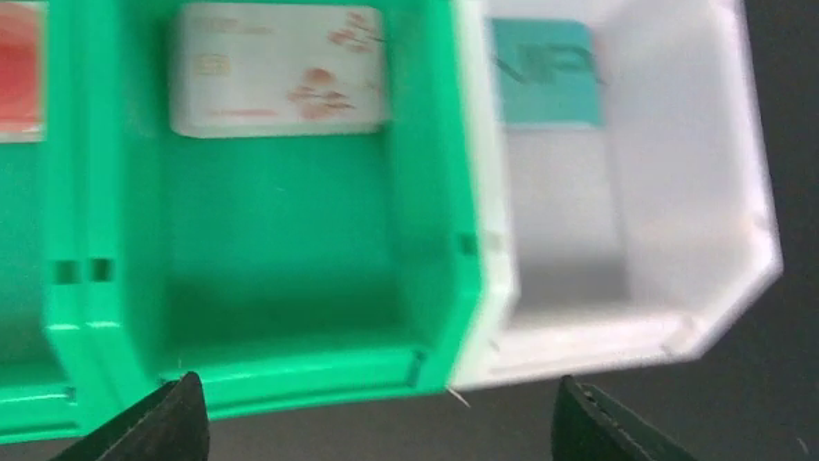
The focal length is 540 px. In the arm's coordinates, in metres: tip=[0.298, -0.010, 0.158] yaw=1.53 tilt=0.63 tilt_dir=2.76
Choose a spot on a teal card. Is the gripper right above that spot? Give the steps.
Teal card: at (549, 87)
Going straight down, the gripper lands at: (314, 353)
Offset right in the image ≈ 0.119 m
Offset up in the image ≈ 0.125 m
Image right, in the arm's axes = (cos(yaw), sin(yaw)) = (cos(1.53), sin(1.53)) = (0.041, 0.999)
Image up, in the arm's axes = (-sin(yaw), cos(yaw)) = (-0.999, 0.041)
Move = offset right × image right + offset up × image up = 0.119 × (0.041, 0.999) + 0.125 × (-0.999, 0.041) = (-0.120, 0.124) m
Target = tip + move = (0.298, -0.010) + (-0.120, 0.124) = (0.178, 0.114) m
Distance to move = √((-0.120)² + 0.124²) = 0.173 m
Lined up (within 0.02 m)? 0.173 ≥ 0.02, so no
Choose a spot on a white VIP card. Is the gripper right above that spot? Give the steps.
White VIP card: at (260, 69)
Going straight down, the gripper lands at: (314, 353)
Offset right in the image ≈ -0.023 m
Offset up in the image ≈ 0.115 m
Image right, in the arm's axes = (cos(yaw), sin(yaw)) = (cos(1.53), sin(1.53)) = (0.041, 0.999)
Image up, in the arm's axes = (-sin(yaw), cos(yaw)) = (-0.999, 0.041)
Move = offset right × image right + offset up × image up = -0.023 × (0.041, 0.999) + 0.115 × (-0.999, 0.041) = (-0.116, -0.018) m
Target = tip + move = (0.298, -0.010) + (-0.116, -0.018) = (0.182, -0.028) m
Distance to move = √((-0.116)² + (-0.018)²) = 0.117 m
Lined up (within 0.02 m)? 0.117 ≥ 0.02, so no
